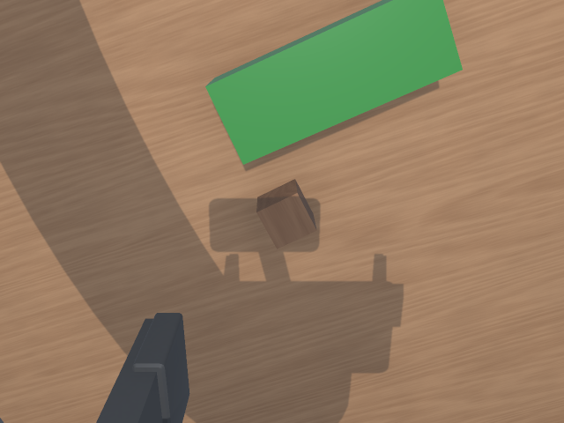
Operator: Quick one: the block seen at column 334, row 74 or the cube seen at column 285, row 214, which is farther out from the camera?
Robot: The cube.
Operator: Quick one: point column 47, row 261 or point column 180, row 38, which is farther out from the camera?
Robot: Point column 47, row 261.
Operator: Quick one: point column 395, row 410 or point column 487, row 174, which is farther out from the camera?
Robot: Point column 395, row 410.
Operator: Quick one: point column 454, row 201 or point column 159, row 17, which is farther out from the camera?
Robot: Point column 454, row 201.
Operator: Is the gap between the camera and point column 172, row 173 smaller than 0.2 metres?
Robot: No.
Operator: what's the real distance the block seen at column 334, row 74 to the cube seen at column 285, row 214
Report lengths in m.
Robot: Approx. 0.106 metres.
